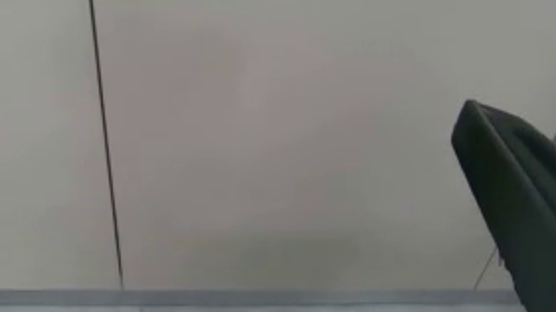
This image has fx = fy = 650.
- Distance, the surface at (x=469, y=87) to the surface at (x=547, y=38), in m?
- 0.065 m
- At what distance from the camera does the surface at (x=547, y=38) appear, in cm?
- 53.0 cm
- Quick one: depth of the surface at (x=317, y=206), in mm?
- 635 mm
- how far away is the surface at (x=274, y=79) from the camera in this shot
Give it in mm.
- 516 mm
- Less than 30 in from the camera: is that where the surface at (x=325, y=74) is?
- yes
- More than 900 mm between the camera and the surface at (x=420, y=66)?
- no
